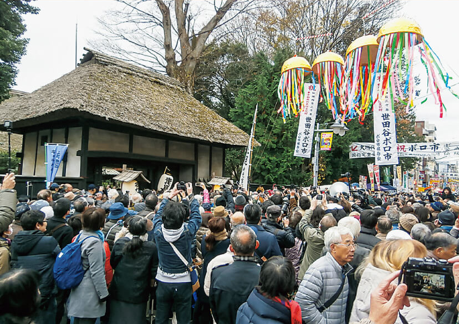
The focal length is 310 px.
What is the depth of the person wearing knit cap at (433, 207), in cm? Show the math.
Edges: (424, 205), (443, 205)
Physical size ~ 44.2 cm
Size in the image = 443 - 424 = 19 px
Depth = focal length * physical size / size in the image = 310 * 44.2 / 19 = 721.2 cm
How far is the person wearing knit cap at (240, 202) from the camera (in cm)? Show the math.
Edges: (240, 194), (240, 211)
Physical size ~ 26.7 cm
Size in the image = 211 - 194 = 17 px
Depth = focal length * physical size / size in the image = 310 * 26.7 / 17 = 486.9 cm
